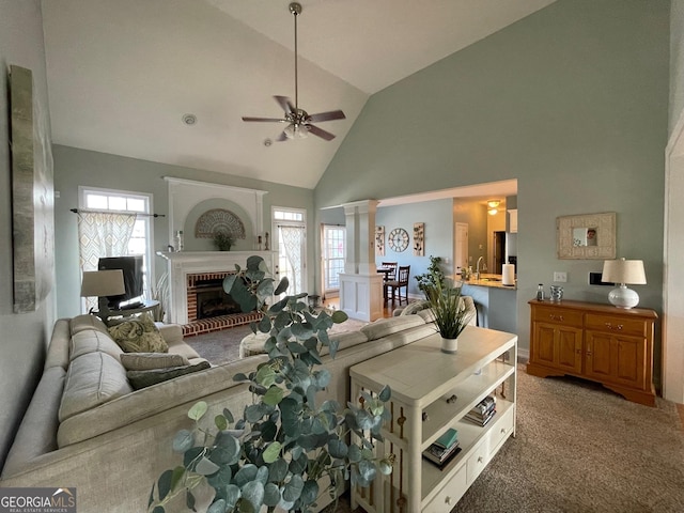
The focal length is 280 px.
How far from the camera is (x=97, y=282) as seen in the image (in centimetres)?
263

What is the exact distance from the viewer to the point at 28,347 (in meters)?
1.46

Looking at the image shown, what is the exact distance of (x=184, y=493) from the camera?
3.52ft

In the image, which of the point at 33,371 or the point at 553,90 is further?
the point at 553,90

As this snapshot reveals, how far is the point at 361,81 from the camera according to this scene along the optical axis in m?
4.75

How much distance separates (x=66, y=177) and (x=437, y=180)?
541 centimetres

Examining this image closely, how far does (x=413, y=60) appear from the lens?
4.21 metres

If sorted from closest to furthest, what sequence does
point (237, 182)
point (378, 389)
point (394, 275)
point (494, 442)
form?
point (378, 389) < point (494, 442) < point (237, 182) < point (394, 275)

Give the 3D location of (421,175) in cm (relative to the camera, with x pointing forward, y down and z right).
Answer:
(464, -135, 133)

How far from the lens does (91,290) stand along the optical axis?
8.59 feet

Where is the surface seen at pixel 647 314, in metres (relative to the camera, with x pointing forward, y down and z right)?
(2.49, 0.52, 2.74)

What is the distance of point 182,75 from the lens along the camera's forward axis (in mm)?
3707

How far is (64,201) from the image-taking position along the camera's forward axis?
3850 mm

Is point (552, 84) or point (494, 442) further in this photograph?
point (552, 84)

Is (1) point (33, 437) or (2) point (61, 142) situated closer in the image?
(1) point (33, 437)

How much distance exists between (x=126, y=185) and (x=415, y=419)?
204 inches

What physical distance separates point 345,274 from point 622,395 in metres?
4.30

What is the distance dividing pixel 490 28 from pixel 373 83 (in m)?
1.84

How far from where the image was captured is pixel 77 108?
3.59 m

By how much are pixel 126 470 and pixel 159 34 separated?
4305 millimetres

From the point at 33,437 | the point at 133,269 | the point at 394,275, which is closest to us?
the point at 33,437

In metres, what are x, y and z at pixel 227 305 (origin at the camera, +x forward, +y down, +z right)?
(5.39, 0.94, -2.23)

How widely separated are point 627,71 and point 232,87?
4747mm
